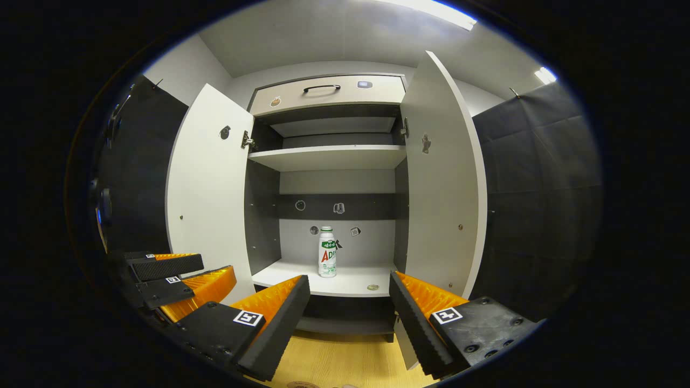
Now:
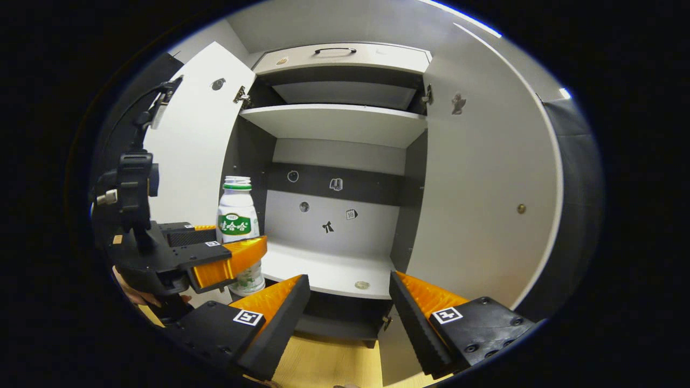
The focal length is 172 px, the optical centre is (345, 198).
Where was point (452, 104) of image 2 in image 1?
[422, 142]
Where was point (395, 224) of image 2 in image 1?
[394, 235]
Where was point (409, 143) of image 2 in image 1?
[396, 165]
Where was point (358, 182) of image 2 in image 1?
[357, 204]
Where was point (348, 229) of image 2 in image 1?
[354, 244]
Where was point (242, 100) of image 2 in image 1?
[248, 144]
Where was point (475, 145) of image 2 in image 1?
[437, 180]
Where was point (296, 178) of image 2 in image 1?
[303, 207]
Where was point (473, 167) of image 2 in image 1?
[437, 196]
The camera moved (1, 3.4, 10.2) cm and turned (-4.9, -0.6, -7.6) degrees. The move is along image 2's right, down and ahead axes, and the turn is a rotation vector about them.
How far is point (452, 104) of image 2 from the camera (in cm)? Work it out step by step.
Same point in image 1: (422, 142)
Lens distortion: too large to triangulate
Depth ≈ 19.1 cm
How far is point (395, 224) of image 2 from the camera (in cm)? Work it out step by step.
Same point in image 1: (394, 235)
Lens distortion: too large to triangulate
Depth ≈ 56.2 cm
